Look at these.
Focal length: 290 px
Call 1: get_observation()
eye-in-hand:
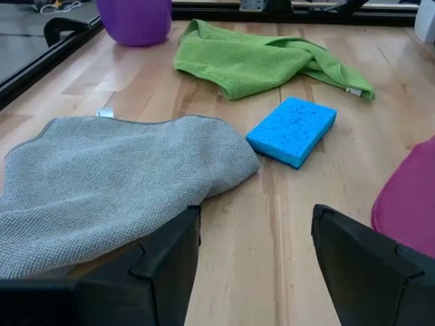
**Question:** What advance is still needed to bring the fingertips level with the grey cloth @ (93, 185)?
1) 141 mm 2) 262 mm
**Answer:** 1) 141 mm

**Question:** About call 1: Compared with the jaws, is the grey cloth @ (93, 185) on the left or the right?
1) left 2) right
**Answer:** 1) left

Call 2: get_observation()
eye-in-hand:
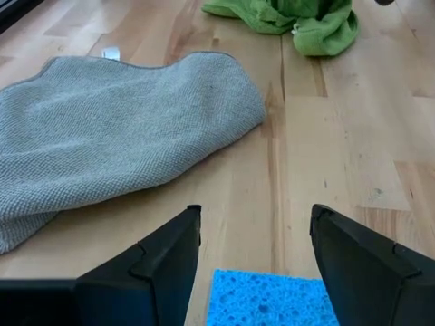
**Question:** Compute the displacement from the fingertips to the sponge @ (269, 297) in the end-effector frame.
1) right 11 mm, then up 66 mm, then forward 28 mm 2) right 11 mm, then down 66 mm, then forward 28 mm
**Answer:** 2) right 11 mm, then down 66 mm, then forward 28 mm

